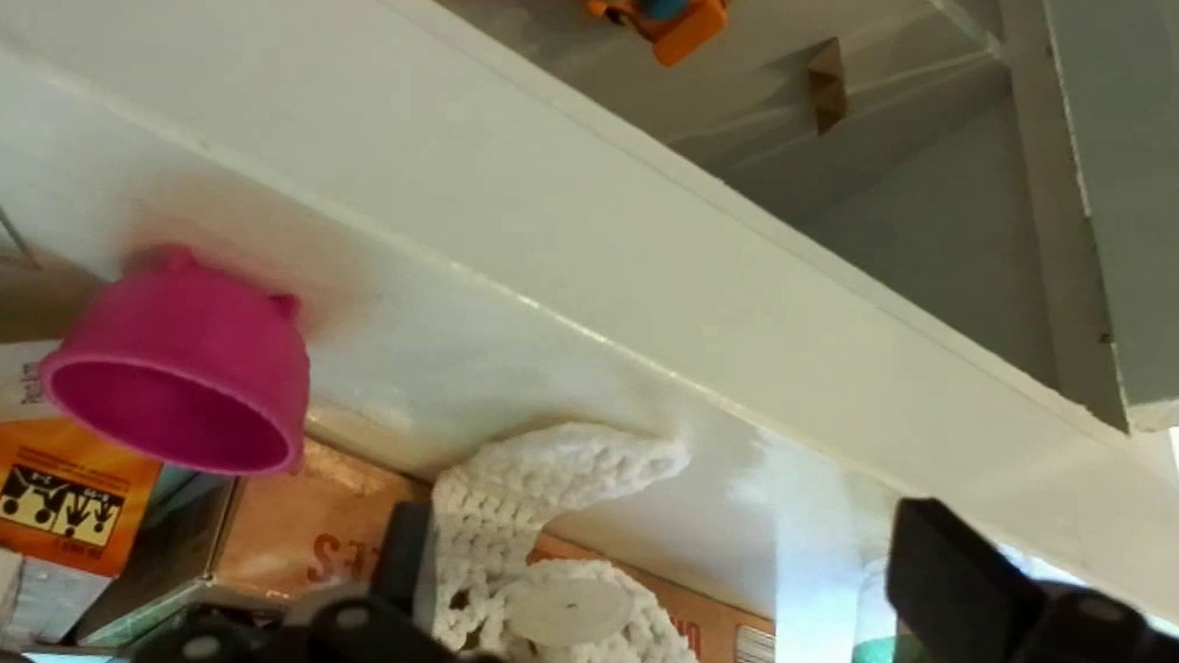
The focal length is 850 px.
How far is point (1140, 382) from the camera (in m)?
0.385
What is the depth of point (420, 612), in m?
0.133
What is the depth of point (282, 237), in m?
0.184
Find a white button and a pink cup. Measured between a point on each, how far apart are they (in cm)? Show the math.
White button: pixel (566, 613), depth ≈ 23.9 cm
Pink cup: pixel (180, 369), depth ≈ 17.2 cm
Difference in the image plane ≈ 10.5 cm
Depth difference = 23.9 − 17.2 = 6.7 cm
Distance = √(difference in the image plane² + depth difference²) = √(10.5² + 6.7²) = 12.5 cm
